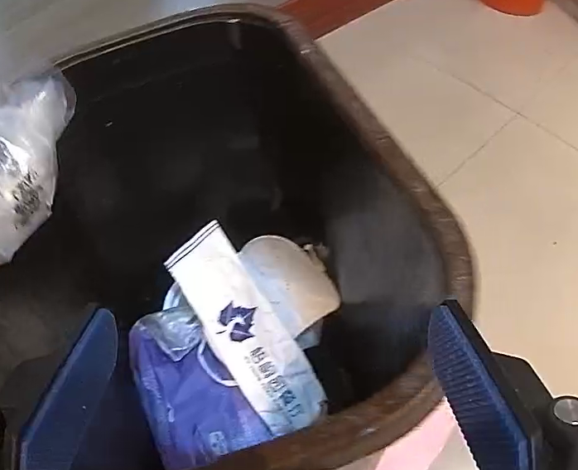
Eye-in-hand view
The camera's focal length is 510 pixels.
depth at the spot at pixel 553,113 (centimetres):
105.7
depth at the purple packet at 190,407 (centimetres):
37.7
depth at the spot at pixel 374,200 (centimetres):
23.7
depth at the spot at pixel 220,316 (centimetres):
39.6
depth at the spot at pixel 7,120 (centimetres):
12.5
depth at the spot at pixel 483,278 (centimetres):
83.8
